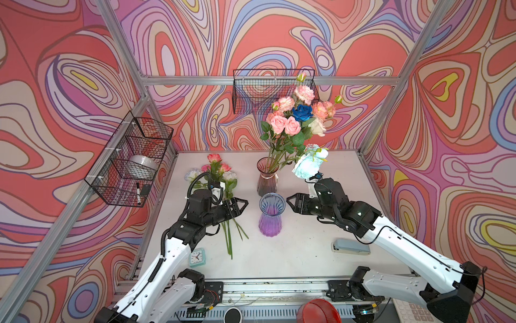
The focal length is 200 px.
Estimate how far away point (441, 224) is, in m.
0.719
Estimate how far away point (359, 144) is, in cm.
127.1
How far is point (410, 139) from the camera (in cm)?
88.8
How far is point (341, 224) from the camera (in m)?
0.517
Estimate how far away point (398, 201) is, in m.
0.958
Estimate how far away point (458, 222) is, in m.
0.670
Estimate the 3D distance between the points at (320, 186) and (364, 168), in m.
0.775
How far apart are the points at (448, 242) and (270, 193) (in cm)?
65.4
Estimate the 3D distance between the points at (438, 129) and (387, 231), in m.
0.551
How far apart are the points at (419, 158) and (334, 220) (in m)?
0.564
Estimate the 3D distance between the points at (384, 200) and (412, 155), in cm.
30.8
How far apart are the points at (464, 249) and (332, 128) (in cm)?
76.9
